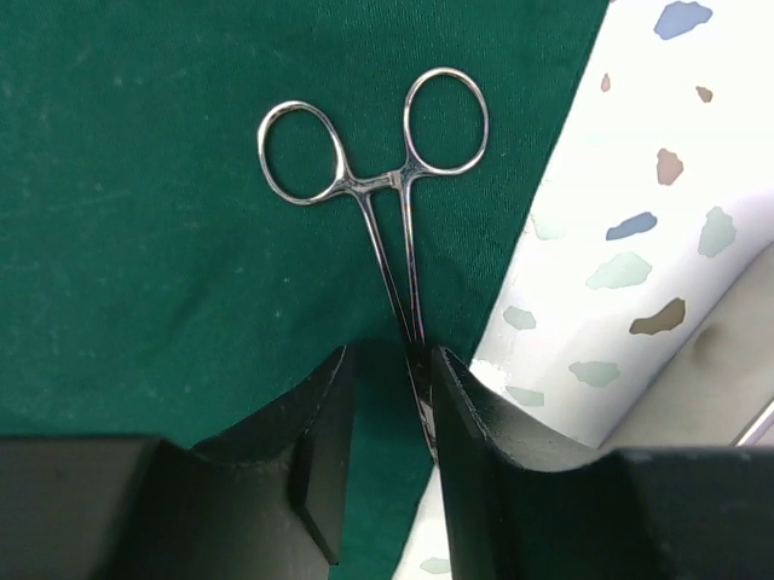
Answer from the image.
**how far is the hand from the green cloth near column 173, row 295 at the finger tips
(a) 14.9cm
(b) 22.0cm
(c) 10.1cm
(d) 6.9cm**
(d) 6.9cm

